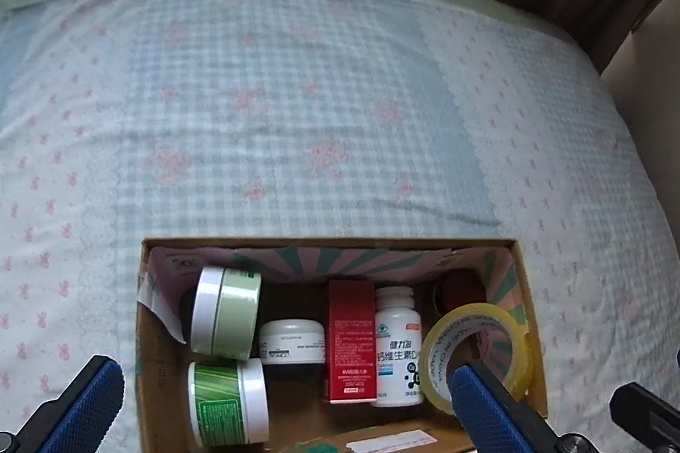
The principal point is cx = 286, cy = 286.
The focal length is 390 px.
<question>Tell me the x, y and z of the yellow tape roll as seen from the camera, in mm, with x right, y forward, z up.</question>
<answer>[155, 301, -58]</answer>
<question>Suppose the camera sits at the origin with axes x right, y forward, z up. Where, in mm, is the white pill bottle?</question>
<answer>[90, 320, -61]</answer>
